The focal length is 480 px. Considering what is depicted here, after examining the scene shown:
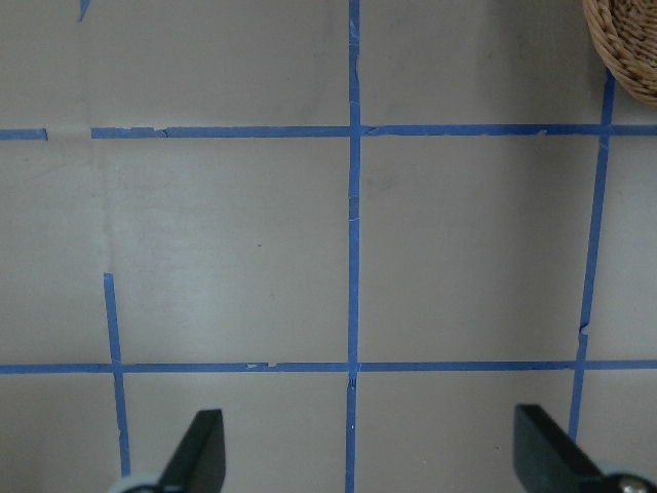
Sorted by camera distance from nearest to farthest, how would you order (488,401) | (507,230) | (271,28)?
(271,28) → (507,230) → (488,401)

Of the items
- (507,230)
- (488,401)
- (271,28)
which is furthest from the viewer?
(488,401)

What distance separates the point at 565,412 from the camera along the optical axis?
510 mm

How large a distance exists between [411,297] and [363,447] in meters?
0.176

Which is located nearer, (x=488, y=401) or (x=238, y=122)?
(x=238, y=122)

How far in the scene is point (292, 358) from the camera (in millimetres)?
497

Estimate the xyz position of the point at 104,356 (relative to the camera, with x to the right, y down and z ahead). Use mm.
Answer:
(-236, 115, 497)

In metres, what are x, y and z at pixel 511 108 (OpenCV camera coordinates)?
(0.169, -0.129, 0.445)

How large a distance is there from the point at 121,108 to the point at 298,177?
0.176 m

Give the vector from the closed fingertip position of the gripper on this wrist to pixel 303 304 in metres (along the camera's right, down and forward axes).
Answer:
(-0.039, 0.001, 0.324)

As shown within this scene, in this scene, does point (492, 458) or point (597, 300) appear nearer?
point (597, 300)

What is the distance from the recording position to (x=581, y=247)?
473mm

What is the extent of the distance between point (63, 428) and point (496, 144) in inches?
21.17

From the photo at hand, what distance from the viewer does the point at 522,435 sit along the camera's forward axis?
0.456 ft

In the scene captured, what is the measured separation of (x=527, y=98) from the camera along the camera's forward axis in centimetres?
44.3

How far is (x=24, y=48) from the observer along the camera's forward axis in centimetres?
43.5

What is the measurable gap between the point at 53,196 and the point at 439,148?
375 millimetres

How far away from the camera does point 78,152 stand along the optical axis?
454 millimetres

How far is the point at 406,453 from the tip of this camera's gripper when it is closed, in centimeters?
40.2

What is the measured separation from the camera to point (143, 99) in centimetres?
44.4

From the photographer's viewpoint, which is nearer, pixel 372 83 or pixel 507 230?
pixel 372 83

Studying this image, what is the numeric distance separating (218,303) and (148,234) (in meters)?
0.096

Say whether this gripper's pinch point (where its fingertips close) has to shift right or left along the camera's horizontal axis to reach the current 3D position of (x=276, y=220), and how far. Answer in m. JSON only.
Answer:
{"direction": "left", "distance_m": 0.065}

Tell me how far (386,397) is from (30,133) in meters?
0.439

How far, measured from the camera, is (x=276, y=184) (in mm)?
460

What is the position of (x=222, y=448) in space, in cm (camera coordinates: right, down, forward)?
(-3.3, 6.1, 14.5)

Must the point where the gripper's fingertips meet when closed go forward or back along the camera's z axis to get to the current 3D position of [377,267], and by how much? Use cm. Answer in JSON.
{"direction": "forward", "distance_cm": 31.6}
